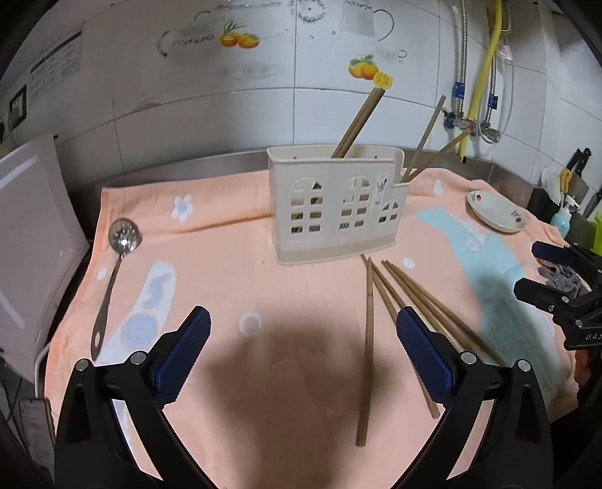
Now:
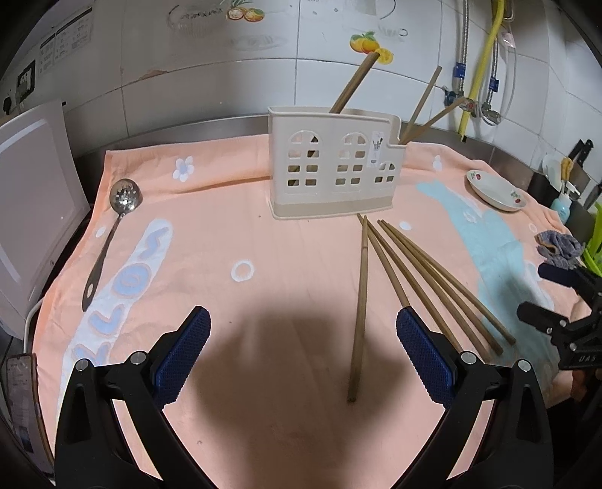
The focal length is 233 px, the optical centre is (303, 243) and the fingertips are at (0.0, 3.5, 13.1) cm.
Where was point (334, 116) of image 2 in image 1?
[337, 161]
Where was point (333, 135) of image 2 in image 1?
[337, 181]
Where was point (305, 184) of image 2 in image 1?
[309, 230]
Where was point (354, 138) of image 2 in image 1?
[358, 182]
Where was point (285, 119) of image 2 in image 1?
[287, 166]
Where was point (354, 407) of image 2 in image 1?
[363, 450]
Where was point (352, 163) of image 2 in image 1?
[356, 207]
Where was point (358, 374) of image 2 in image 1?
[365, 421]
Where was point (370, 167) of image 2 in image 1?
[373, 208]
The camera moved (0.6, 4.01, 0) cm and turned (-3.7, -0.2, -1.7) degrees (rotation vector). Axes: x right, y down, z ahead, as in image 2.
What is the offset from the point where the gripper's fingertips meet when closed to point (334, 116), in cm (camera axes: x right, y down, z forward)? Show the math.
Match in image 1: (337, 161)
Lens distortion: too large to triangulate
Estimated depth ~ 23.0 cm
Right of the camera ~ 3.5 cm
Down from the camera ~ -14.2 cm
From the fingertips = (right, down, depth) - fingertips = (3.5, -14.2, 23.0) - (0.0, 3.5, 13.1) = (3.5, -17.7, 9.9) cm
If I closed now, would that point be between the fingertips? no
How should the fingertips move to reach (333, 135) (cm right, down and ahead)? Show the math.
Match in image 1: (337, 181)
Lens distortion: too large to triangulate
Estimated depth ~ 24.8 cm
Right of the camera ~ 3.5 cm
Down from the camera ~ -12.5 cm
From the fingertips = (right, down, depth) - fingertips = (3.5, -12.5, 24.8) - (0.0, 3.5, 13.1) = (3.5, -16.0, 11.7) cm
If I closed now, would that point be between the fingertips? no
